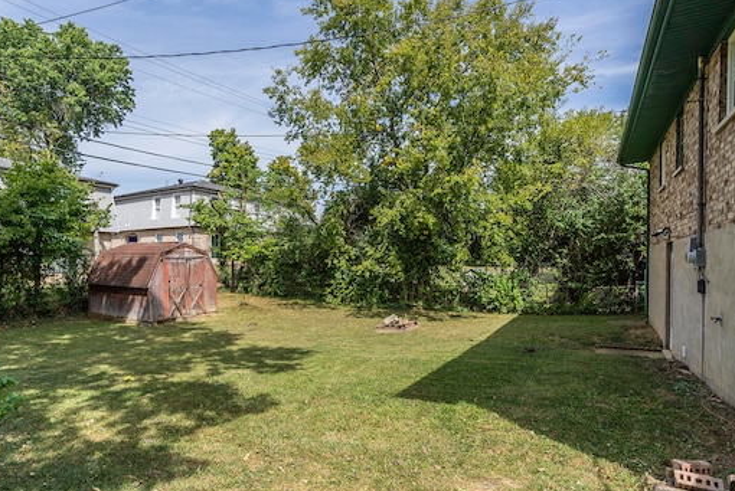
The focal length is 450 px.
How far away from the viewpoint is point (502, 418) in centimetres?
482

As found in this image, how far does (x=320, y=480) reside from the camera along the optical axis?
3410mm

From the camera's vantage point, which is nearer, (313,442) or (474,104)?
(313,442)

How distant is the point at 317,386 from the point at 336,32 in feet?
41.4

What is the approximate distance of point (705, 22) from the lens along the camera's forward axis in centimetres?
552

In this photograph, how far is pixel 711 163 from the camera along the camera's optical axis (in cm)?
597

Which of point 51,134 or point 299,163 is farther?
point 51,134

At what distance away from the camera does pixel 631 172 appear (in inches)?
581

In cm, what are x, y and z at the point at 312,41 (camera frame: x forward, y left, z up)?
(1337, 167, 599)

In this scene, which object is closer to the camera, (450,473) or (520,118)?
(450,473)

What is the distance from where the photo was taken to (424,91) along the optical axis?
44.5 feet

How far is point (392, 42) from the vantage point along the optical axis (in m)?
14.7

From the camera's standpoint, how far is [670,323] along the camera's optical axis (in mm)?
8082

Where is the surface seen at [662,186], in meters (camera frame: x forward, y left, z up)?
(9.67, -5.91, 1.17)

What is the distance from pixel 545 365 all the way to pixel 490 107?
26.1ft

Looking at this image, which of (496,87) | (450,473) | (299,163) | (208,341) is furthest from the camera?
(299,163)

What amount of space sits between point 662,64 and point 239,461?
7264mm

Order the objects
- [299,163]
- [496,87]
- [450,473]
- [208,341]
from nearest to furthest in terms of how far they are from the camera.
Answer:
[450,473] → [208,341] → [496,87] → [299,163]

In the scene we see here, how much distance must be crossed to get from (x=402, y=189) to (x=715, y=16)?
946 centimetres

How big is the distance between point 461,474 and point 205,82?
18.5m

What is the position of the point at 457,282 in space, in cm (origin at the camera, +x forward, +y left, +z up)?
(1470, -285, -123)

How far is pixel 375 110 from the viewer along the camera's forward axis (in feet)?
46.2

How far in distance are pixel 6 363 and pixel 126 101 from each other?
2738cm
